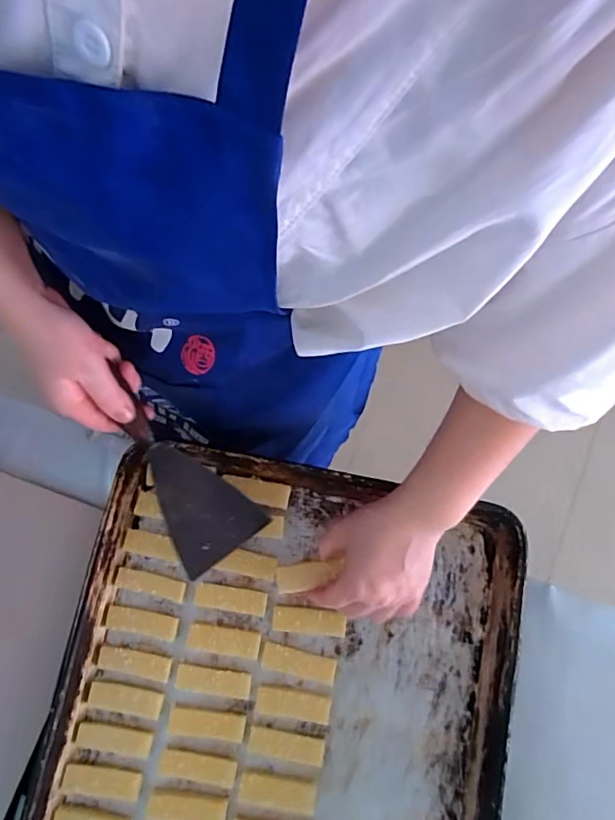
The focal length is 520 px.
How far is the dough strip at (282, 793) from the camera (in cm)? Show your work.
Edges: (239, 785), (315, 799)
Physical span ≈ 7.4 cm
Span in pixels = √((315 − 239)² + (799 − 785)²) = 77 px
Depth = focal length × physical span / span in pixels = 520 × 7.4 / 77 = 50.0 cm
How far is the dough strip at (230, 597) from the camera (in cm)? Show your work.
Edges: (194, 594), (267, 605)
Physical span ≈ 7.3 cm
Span in pixels = √((267 − 194)² + (605 − 594)²) = 74 px
Depth = focal length × physical span / span in pixels = 520 × 7.3 / 74 = 51.3 cm
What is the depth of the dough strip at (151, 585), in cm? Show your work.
Edges: (117, 575), (184, 593)
Physical span ≈ 7.1 cm
Span in pixels = √((184 − 117)² + (593 − 575)²) = 69 px
Depth = focal length × physical span / span in pixels = 520 × 7.1 / 69 = 53.5 cm
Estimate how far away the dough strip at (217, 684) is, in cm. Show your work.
Edges: (175, 675), (251, 687)
Physical span ≈ 7.4 cm
Span in pixels = √((251 − 175)² + (687 − 675)²) = 77 px
Depth = focal length × physical span / span in pixels = 520 × 7.4 / 77 = 50.0 cm
